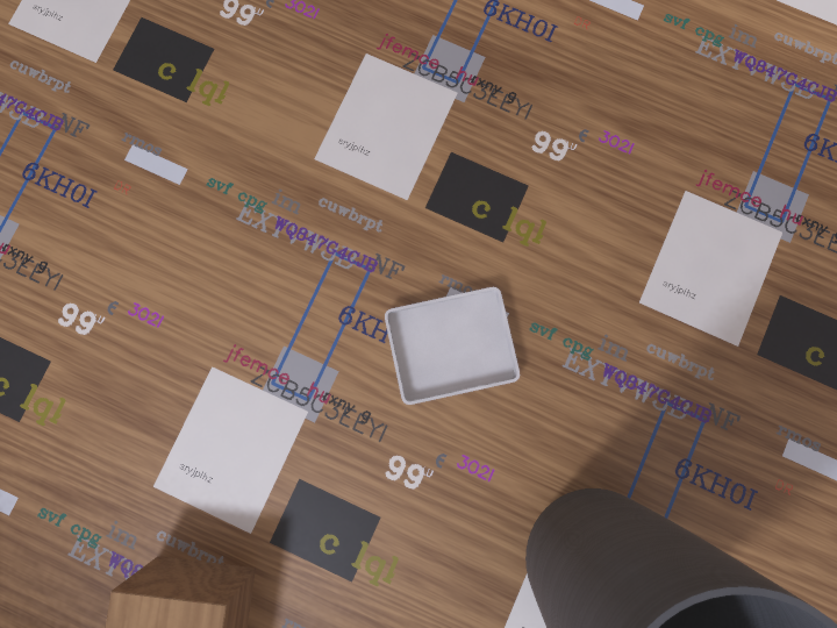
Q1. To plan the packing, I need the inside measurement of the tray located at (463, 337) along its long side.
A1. 7.6 centimeters

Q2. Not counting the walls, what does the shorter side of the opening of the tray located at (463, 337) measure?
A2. 6.1 centimeters

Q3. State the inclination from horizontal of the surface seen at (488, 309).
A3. 0 degrees

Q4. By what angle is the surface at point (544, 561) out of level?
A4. 88 degrees

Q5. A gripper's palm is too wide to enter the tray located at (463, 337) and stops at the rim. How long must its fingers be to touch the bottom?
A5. 0.9 centimeters

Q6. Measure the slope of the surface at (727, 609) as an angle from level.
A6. 88 degrees

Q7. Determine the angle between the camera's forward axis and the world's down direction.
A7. 5 degrees

